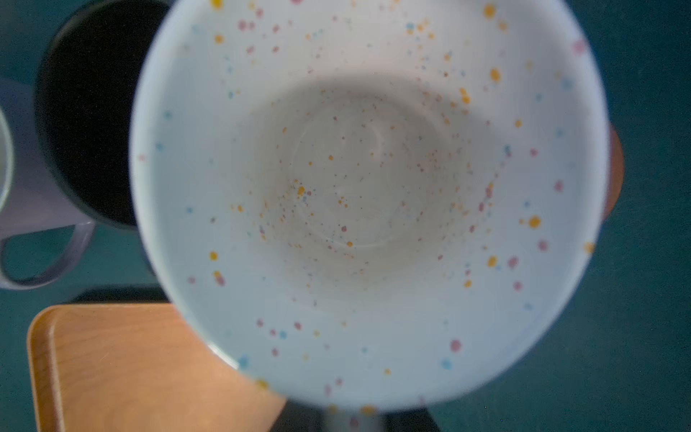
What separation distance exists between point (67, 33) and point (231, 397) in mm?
260

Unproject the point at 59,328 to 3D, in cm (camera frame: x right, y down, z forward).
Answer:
(-26.6, 11.2, 22.4)

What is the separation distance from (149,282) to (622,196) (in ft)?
1.325

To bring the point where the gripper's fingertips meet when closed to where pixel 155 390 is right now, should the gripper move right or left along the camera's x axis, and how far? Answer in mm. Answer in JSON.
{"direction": "left", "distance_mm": 175}

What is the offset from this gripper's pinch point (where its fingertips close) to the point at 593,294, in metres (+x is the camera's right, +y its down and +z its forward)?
(0.201, 0.022, 0.103)

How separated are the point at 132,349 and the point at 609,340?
412 mm

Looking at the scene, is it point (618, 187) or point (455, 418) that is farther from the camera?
point (455, 418)

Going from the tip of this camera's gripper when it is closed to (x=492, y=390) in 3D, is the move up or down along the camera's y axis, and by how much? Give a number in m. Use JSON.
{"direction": "down", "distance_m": 0.102}

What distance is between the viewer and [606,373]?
0.200 metres

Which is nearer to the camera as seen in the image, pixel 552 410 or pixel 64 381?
pixel 552 410

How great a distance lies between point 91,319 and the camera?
22.2cm

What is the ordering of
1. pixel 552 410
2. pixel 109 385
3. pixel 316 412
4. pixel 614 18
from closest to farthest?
1. pixel 316 412
2. pixel 614 18
3. pixel 552 410
4. pixel 109 385

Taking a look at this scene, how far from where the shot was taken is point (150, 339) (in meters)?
0.220

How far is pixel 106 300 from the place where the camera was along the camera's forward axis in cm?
22.2

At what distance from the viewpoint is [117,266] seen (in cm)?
22.0

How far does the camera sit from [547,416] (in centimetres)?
20.5

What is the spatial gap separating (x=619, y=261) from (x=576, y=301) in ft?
0.145

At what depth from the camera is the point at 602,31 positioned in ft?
0.607

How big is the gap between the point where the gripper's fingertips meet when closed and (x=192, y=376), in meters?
0.212

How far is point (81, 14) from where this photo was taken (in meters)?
0.099

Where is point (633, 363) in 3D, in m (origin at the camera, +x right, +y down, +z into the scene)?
(0.234, 0.126, 0.199)

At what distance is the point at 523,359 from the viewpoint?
0.204 meters

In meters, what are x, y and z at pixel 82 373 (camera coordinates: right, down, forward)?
(-0.246, 0.152, 0.226)

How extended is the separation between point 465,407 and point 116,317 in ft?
1.046

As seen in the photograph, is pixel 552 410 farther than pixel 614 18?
Yes

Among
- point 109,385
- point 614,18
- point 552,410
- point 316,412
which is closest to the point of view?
point 316,412

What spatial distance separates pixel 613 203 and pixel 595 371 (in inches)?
5.17
